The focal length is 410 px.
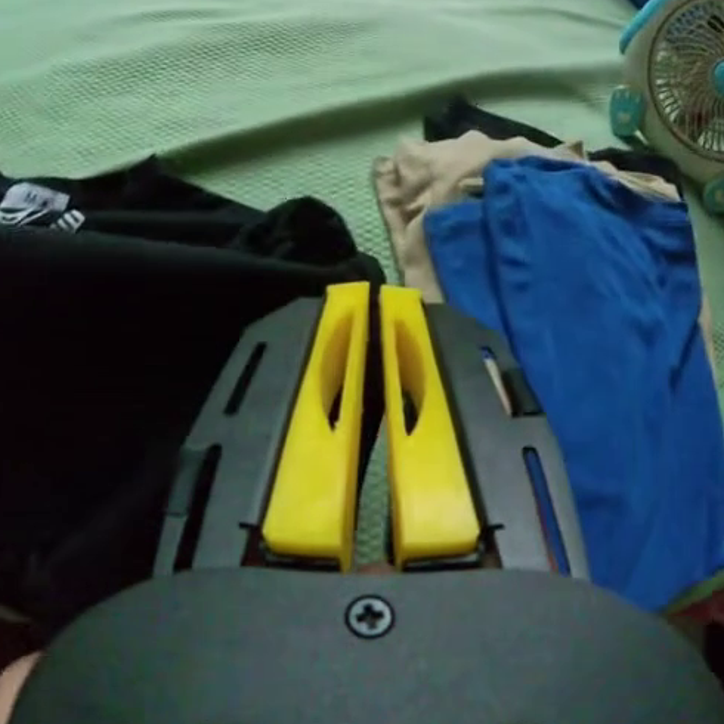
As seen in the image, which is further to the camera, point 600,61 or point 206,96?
point 600,61

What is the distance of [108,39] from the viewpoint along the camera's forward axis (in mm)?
316

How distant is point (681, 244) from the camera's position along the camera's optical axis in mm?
271

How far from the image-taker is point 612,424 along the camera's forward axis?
0.730ft

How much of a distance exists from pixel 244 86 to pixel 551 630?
1.407ft

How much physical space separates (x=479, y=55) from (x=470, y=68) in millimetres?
87

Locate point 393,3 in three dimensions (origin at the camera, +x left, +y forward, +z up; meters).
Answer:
(-0.036, 0.420, 0.477)

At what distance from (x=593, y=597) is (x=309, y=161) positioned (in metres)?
0.33

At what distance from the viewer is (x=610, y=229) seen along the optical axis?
10.68 inches

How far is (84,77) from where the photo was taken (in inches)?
11.65

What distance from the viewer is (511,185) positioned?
0.25m

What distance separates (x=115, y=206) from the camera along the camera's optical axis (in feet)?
0.84

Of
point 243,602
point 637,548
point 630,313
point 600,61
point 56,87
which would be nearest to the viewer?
point 243,602

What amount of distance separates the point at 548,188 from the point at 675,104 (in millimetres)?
335

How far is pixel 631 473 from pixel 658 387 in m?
0.07

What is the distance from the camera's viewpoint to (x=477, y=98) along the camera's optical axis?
0.35 meters

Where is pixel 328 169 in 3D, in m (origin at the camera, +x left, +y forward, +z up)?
(0.028, 0.300, 0.150)

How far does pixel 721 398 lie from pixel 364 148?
16.16 inches

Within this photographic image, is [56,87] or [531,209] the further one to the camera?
[56,87]

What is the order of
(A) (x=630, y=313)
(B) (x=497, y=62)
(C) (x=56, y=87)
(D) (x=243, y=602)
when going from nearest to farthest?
(D) (x=243, y=602)
(A) (x=630, y=313)
(C) (x=56, y=87)
(B) (x=497, y=62)

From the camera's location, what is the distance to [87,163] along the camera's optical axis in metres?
0.28

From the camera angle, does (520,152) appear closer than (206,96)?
Yes

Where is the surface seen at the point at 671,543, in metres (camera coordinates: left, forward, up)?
(-0.208, 0.222, -0.133)
